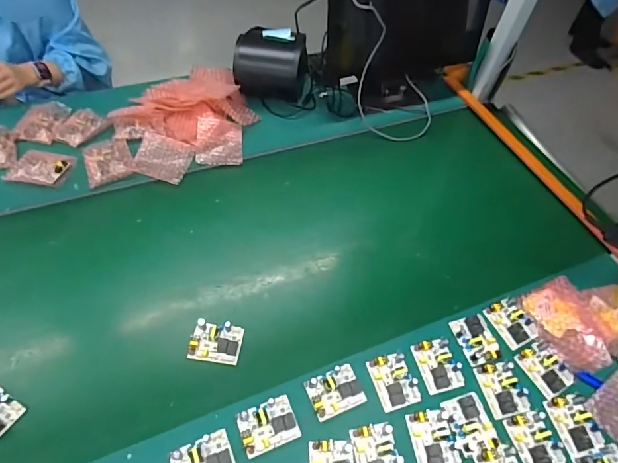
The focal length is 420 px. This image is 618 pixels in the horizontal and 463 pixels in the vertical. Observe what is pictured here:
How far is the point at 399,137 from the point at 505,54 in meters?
0.324

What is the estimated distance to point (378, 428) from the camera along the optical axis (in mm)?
630

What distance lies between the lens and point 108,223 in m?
0.851

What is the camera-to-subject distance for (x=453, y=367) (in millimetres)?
694

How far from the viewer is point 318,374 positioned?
2.239 ft

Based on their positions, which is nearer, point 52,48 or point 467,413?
point 467,413

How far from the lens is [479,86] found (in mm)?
1139

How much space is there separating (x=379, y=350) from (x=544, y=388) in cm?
27.6

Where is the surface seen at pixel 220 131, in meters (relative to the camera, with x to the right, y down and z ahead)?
(-0.201, -0.230, 0.971)

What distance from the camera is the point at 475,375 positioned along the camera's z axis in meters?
0.699

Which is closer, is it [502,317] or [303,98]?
[502,317]

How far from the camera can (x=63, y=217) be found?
33.20 inches

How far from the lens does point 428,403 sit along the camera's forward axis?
0.667 m

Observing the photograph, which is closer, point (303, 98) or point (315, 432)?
point (315, 432)

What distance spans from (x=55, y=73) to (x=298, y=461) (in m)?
1.143

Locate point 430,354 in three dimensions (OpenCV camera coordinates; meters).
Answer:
(0.203, 0.204, 0.707)

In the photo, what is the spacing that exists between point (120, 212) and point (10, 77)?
0.429m

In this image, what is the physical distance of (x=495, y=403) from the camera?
0.677 meters

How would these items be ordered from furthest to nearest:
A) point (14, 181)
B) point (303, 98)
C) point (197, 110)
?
point (303, 98)
point (197, 110)
point (14, 181)

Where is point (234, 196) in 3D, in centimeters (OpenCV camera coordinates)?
(-17.0, -8.1, 96.6)

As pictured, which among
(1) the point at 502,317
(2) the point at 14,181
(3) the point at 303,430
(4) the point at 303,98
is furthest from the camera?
(4) the point at 303,98

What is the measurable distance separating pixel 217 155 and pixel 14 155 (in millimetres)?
429

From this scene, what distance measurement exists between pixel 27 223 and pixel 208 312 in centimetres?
40.9
